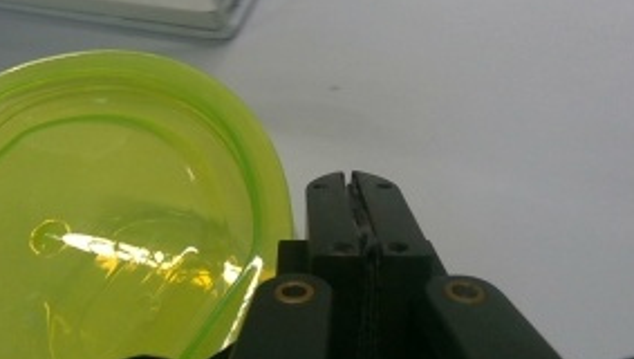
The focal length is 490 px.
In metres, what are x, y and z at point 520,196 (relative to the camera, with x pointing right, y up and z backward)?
(0.070, -0.006, -0.168)

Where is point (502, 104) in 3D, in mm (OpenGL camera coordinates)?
(71, 29, -188)

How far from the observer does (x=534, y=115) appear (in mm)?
184

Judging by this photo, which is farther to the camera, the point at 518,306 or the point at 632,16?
the point at 632,16

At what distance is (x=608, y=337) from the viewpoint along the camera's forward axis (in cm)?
14.3

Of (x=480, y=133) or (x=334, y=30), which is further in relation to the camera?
(x=334, y=30)

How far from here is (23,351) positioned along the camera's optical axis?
0.463ft

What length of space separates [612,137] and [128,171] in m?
0.175

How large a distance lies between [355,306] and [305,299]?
0.013m

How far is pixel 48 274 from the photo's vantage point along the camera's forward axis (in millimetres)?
160

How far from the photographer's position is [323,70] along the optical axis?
0.204 metres

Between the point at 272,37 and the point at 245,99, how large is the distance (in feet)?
0.118

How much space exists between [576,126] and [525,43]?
0.044 meters

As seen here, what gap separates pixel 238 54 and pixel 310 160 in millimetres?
65

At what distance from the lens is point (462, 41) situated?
0.205 metres

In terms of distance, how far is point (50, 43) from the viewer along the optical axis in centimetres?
23.0

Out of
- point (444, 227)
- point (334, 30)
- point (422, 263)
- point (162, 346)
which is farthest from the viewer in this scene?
point (334, 30)

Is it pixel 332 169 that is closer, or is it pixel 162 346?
pixel 162 346

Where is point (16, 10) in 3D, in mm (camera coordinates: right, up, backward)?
(-152, 85, -242)

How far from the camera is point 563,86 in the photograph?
190 millimetres

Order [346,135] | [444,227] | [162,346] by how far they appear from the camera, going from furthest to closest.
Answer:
[346,135] > [444,227] > [162,346]

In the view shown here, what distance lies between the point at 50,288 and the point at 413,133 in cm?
13.8

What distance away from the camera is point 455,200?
0.169 meters
